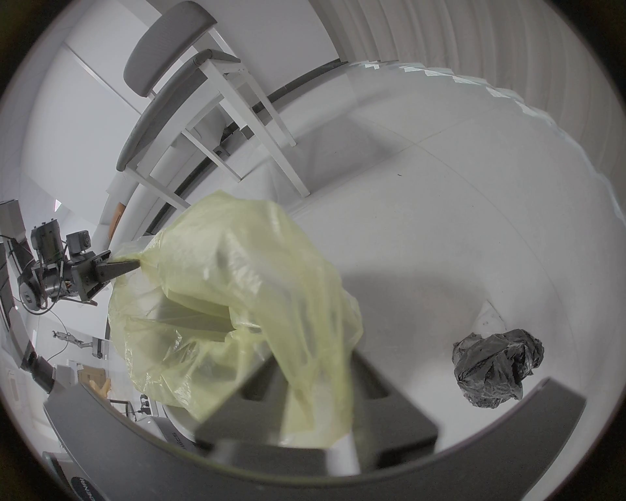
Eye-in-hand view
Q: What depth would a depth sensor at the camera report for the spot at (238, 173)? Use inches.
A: 33.7 inches.
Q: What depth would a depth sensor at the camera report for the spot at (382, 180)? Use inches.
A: 15.9 inches.
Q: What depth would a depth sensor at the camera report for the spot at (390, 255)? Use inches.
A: 12.6 inches.
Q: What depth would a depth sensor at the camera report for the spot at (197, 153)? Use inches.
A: 39.3 inches.
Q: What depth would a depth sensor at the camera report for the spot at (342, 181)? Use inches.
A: 18.3 inches.
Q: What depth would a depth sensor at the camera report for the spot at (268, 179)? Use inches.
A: 26.0 inches.
